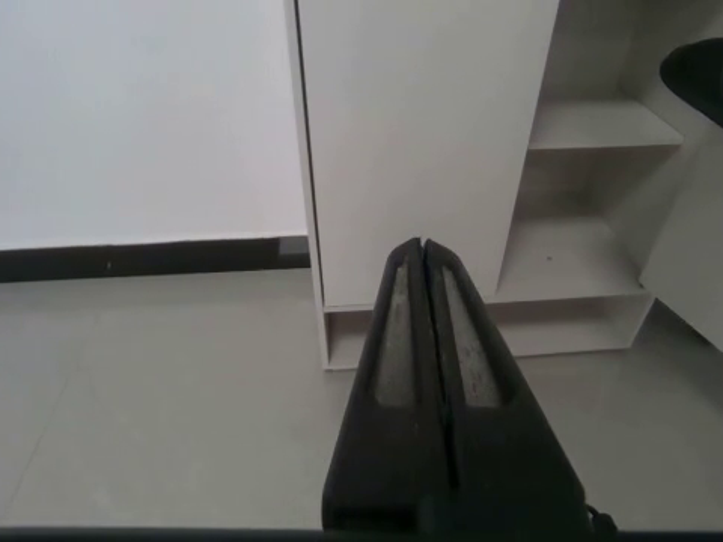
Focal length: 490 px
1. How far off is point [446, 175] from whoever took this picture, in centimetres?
Approximately 48.2 centimetres
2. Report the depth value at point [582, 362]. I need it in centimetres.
Approximately 68.0 centimetres
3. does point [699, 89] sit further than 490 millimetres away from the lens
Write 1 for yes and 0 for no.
0
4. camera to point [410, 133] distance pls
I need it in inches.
Approximately 17.8 inches
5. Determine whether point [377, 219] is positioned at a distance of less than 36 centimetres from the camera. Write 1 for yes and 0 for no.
0
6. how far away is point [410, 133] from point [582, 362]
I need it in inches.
Approximately 17.1 inches
